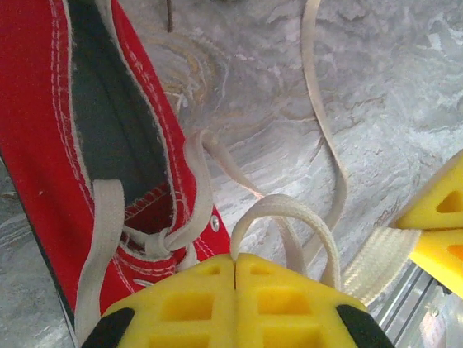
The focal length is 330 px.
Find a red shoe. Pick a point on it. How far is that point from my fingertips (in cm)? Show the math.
Where the fingertips would meet: pixel (231, 272), depth ≈ 9.3 cm
Red shoe: pixel (77, 116), depth ≈ 10.0 cm
Forward = object depth - fingertip depth = 10.0 - 9.3 = 0.7 cm
Right of the fingertips ≈ -4.8 cm
Down from the fingertips ≈ -4.6 cm
Straight-line distance = √(forward² + right² + down²) = √(0.7² + (-4.8)² + (-4.6)²) = 6.7 cm
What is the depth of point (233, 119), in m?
0.21
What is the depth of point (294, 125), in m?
0.24
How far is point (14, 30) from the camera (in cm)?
9.5
